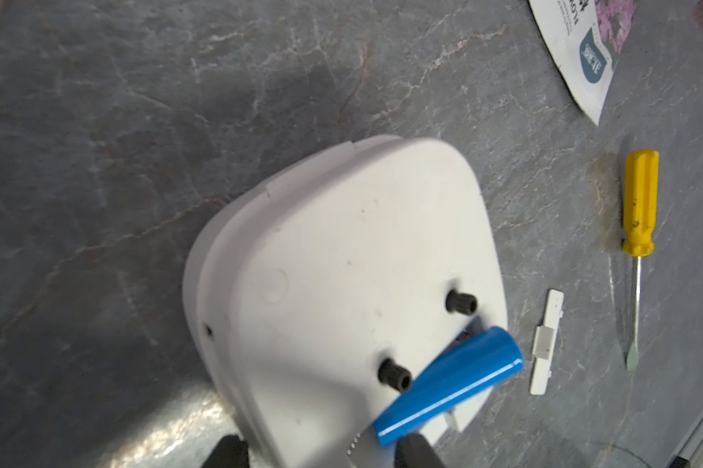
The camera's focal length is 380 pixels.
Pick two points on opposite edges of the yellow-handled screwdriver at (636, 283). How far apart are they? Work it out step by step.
Physical size ~ 16.7 cm
Edges: (633, 370), (642, 150)
Size in the image = sqrt((642 - 633)**2 + (370 - 150)**2) = 220 px
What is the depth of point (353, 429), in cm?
9.1
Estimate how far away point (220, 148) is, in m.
0.11
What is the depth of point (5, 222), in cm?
8.6
